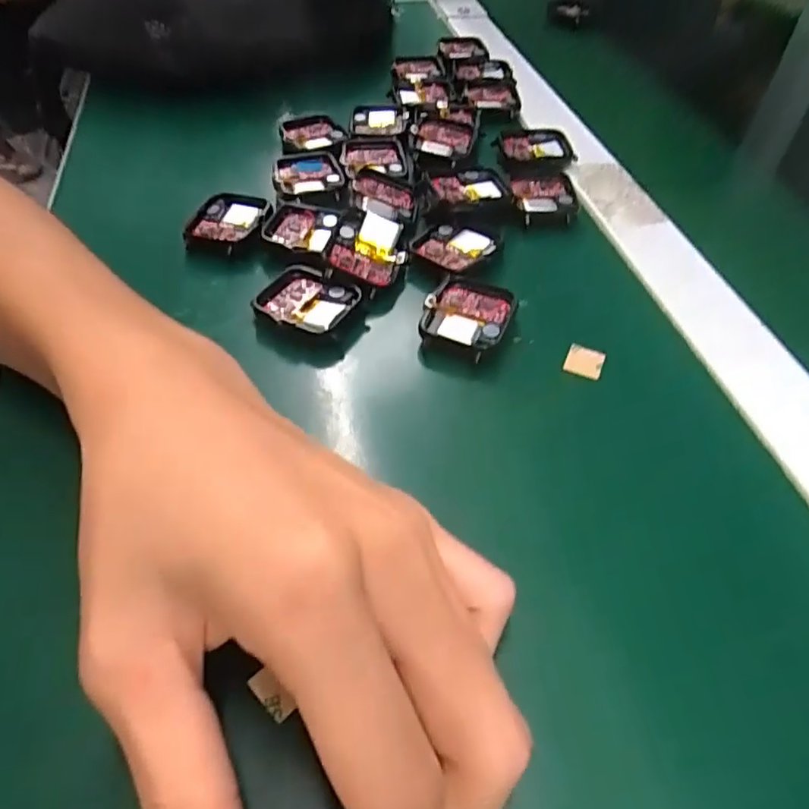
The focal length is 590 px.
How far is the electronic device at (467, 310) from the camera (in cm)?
26.5
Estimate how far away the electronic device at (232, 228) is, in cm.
30.9
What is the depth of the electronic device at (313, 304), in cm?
27.0
